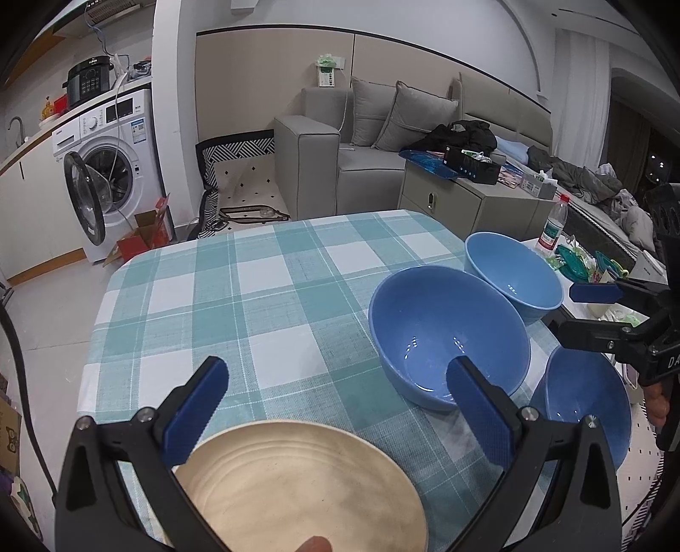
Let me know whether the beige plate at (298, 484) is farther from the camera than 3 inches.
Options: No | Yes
Yes
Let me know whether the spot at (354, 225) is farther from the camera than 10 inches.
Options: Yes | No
Yes
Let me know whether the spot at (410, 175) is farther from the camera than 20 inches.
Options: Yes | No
Yes
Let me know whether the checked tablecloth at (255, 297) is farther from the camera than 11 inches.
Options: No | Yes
Yes
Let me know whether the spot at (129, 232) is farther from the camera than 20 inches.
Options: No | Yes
Yes
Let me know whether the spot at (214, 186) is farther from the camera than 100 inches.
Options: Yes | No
No
